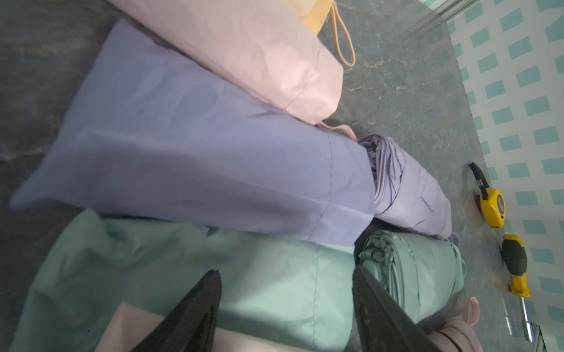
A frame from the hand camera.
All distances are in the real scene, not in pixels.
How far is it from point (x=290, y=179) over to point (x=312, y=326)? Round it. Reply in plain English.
About 4 in apart.
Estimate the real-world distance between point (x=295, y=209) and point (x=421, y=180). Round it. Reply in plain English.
approx 6 in
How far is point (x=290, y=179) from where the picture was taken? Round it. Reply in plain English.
It's roughly 5 in from the lens.
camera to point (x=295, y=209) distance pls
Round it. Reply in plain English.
Somewhere near 5 in.
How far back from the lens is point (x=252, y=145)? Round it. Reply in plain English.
Approximately 4 in.
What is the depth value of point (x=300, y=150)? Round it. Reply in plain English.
Roughly 5 in.
